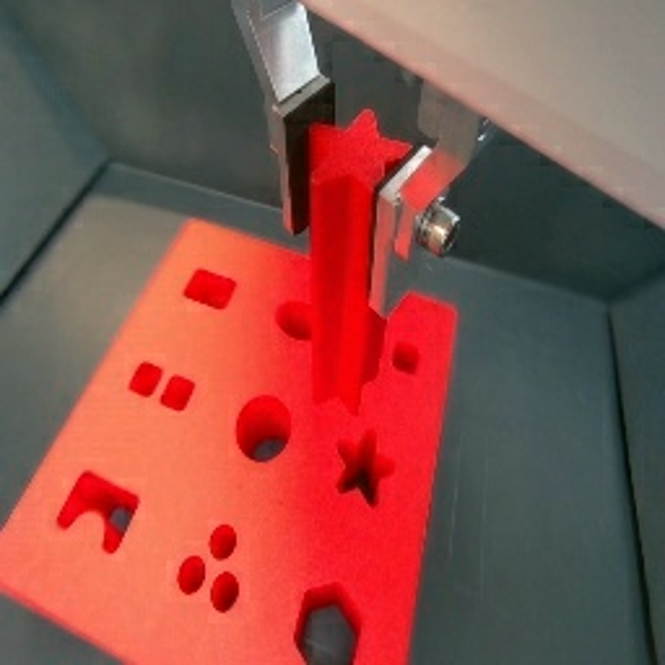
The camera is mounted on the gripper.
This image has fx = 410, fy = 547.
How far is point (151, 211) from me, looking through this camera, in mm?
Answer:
421 millimeters.
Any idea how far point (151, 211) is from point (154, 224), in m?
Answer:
0.017 meters.
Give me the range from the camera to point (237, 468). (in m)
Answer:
0.244 meters.
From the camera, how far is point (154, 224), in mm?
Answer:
411 millimeters.
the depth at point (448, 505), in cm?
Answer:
28.6 centimeters.
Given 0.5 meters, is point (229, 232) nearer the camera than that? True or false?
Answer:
True.
